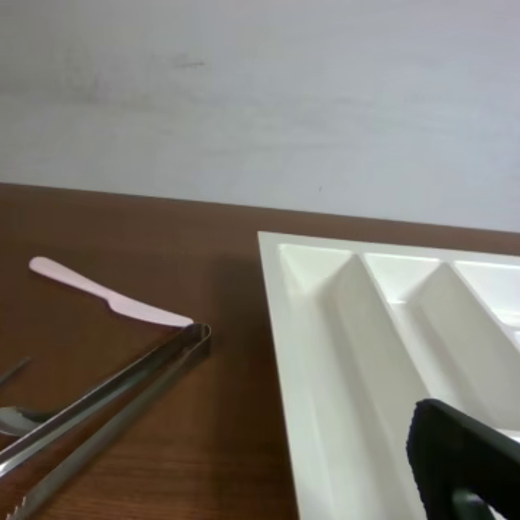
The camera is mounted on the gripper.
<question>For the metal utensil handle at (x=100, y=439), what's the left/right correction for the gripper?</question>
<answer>That's 2.2in left.</answer>
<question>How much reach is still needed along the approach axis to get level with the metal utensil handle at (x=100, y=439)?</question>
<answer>Approx. 5.4in.</answer>
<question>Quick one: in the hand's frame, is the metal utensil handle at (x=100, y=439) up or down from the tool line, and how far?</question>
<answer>It's 6.0in down.</answer>
